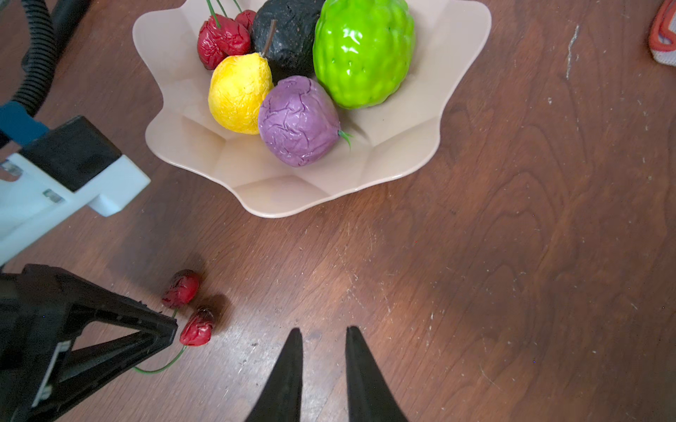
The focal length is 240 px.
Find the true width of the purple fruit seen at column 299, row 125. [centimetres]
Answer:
5.4
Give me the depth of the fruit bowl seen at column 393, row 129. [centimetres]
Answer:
18.1
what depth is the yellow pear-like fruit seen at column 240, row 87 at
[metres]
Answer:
0.172
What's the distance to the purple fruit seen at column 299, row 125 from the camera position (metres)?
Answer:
0.157
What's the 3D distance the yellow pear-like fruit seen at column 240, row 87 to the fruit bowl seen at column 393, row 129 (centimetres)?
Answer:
11.6
